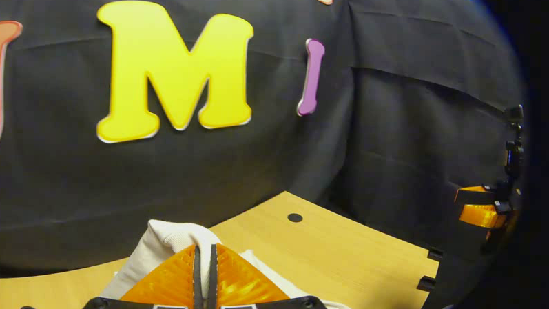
farther from camera: the point at (272,180) or the point at (356,45)?
a) the point at (272,180) b) the point at (356,45)
b

farther from camera: the point at (71,208) or the point at (343,84)?
a) the point at (343,84) b) the point at (71,208)
a

farther from camera: the point at (348,126) or the point at (68,219)?
a) the point at (348,126) b) the point at (68,219)
a

What's the range from the camera to the point at (377,69)?
a) 825mm b) 2302mm c) 1378mm
a

How far are the point at (68,219) and the point at (377,69) from each other?
a) 356mm b) 2061mm c) 1148mm d) 639mm
c

